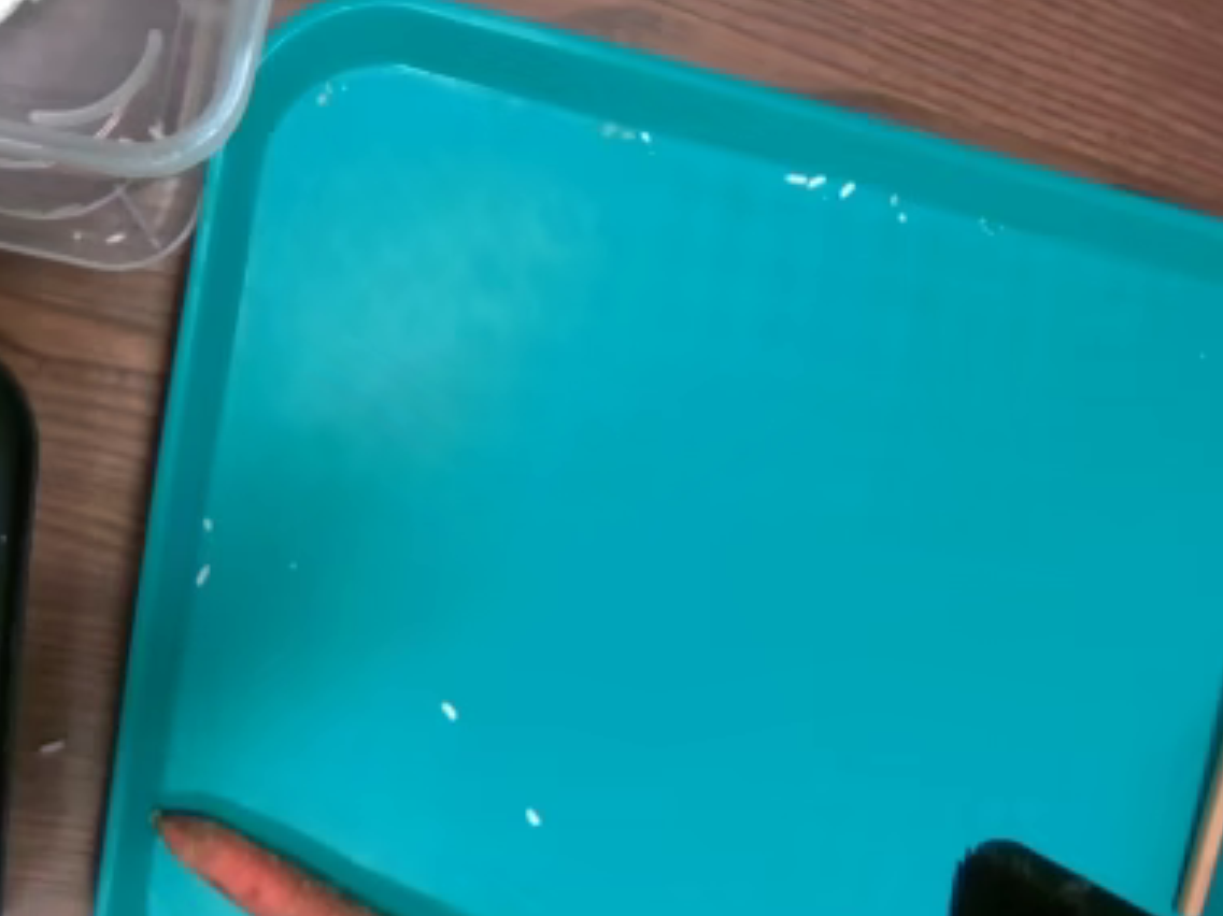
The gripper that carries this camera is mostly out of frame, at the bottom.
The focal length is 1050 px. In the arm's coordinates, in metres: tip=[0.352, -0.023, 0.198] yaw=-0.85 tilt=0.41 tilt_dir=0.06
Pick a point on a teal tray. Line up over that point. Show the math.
Teal tray: at (737, 440)
Going straight down, the gripper lands at: (268, 532)
Offset right in the picture ≈ 0.142 m
Offset up in the picture ≈ 0.025 m
Picture right, in the arm's axes = (cos(yaw), sin(yaw)) = (cos(-0.85), sin(-0.85)) = (0.660, -0.751)
Picture up, in the arm's axes = (-sin(yaw), cos(yaw)) = (0.751, 0.660)
Move = offset right × picture right + offset up × picture up = 0.142 × (0.660, -0.751) + 0.025 × (0.751, 0.660) = (0.112, -0.090) m
Target = tip + move = (0.352, -0.023) + (0.112, -0.090) = (0.464, -0.113) m
Distance to move = √(0.112² + (-0.090)²) = 0.144 m
Lined up already (within 0.02 m)? 0.144 ≥ 0.02, so no
